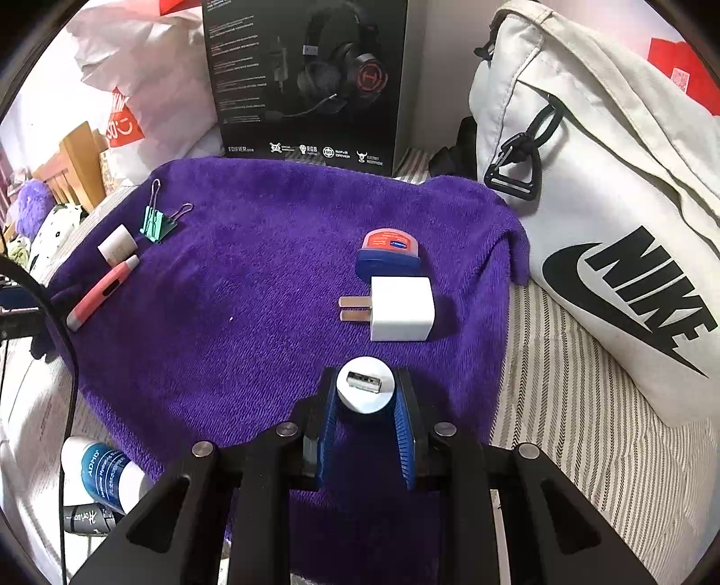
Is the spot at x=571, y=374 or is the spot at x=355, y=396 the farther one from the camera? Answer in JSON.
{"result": "spot at x=571, y=374"}

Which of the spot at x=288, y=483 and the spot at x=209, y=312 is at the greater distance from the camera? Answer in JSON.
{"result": "spot at x=209, y=312"}

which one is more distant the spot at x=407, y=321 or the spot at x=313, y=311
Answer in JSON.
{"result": "spot at x=313, y=311"}

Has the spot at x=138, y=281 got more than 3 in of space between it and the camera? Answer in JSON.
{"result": true}

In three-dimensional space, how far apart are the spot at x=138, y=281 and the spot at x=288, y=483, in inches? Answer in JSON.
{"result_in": 7.8}

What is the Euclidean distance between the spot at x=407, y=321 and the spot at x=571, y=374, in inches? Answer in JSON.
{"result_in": 4.6}

